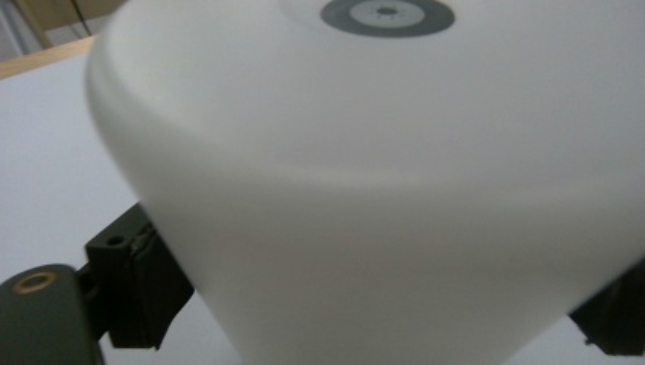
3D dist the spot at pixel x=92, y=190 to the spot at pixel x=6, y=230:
42 mm
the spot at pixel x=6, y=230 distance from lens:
171 mm
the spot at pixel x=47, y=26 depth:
1206 mm
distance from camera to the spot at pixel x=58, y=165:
203 mm
